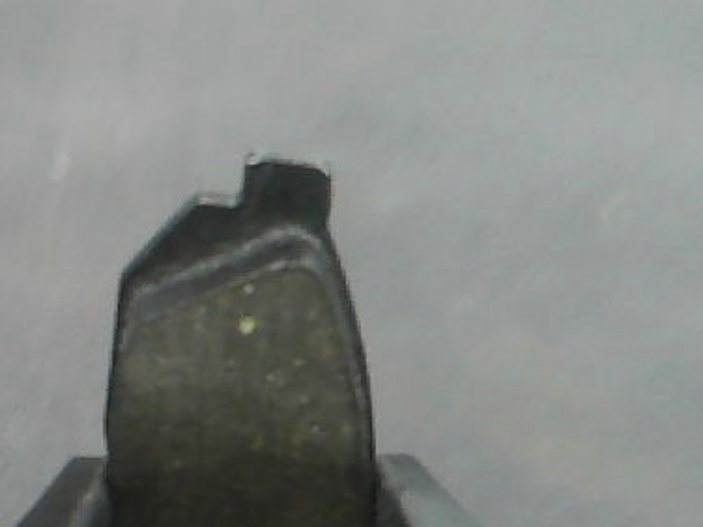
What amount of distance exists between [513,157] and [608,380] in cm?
13.0

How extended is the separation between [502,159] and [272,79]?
12.3cm

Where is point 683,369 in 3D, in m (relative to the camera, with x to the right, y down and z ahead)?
(0.139, 0.045, 0.412)

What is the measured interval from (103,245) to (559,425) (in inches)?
7.88

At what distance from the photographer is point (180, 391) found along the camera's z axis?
116 mm

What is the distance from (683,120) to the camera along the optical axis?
0.528 m

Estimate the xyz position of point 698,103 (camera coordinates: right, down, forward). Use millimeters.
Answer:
(189, -88, 541)

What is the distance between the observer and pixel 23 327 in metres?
0.347

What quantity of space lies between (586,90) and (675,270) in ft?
0.410

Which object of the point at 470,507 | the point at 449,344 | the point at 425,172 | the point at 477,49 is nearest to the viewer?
the point at 470,507

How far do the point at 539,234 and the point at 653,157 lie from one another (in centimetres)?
9.6

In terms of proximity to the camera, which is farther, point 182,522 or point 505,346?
point 505,346

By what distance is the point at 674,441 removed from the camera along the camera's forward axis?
1.268 feet

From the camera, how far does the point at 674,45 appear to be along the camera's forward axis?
1.888 feet

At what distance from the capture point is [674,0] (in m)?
0.609

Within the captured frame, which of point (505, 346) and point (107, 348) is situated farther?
point (505, 346)

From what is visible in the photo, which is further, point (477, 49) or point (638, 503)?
point (477, 49)

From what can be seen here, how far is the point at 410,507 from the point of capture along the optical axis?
0.335ft

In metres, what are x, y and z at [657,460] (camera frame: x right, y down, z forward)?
(0.119, 0.078, 0.378)

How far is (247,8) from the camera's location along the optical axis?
1.674ft

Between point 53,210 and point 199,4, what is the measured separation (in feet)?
0.564

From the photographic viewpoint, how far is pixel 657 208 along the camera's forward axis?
1.561ft

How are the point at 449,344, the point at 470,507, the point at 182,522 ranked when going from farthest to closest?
the point at 449,344 > the point at 470,507 > the point at 182,522
